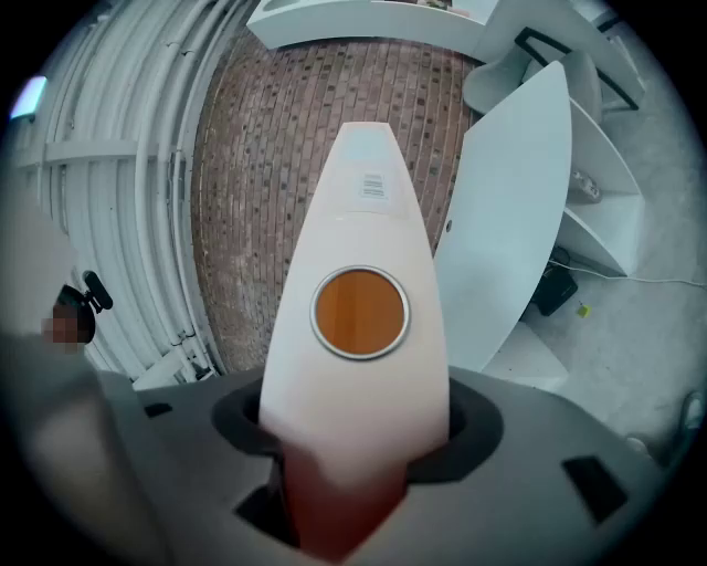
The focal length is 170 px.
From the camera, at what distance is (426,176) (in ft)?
2.272

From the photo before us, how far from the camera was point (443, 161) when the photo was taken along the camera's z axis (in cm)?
64.8

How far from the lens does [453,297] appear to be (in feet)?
1.835

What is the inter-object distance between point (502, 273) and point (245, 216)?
50.40 inches

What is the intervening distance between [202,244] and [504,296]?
5.873ft

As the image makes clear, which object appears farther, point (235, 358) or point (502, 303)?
point (235, 358)

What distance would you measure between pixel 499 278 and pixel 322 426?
0.504 m

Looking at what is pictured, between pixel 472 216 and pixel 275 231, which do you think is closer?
pixel 472 216

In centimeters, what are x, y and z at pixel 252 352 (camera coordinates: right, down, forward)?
(-98.5, 70.1, 142.0)

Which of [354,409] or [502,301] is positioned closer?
[354,409]

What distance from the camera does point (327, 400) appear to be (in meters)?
0.055

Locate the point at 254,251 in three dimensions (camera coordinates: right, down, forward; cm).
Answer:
(-65.0, -19.4, 100.3)

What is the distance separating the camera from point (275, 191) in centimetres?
84.0

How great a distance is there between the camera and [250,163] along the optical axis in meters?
0.790

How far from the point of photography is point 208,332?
149.5 cm

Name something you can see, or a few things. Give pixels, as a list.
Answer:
- metal ring (361,312)
- board (359,220)

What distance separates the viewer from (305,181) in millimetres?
799

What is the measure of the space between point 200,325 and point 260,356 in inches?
34.72
